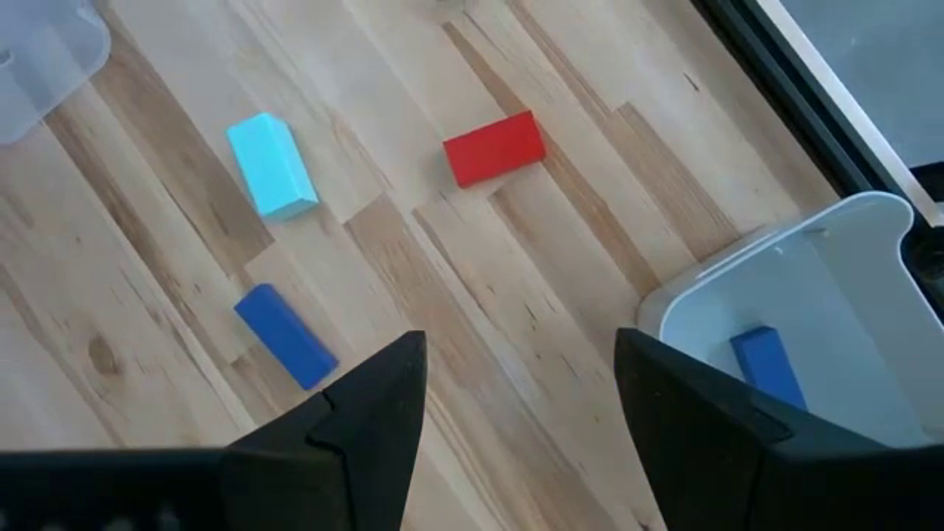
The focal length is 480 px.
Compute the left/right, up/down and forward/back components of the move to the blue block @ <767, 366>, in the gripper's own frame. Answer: Shift 170 mm right, 108 mm down and 163 mm forward.
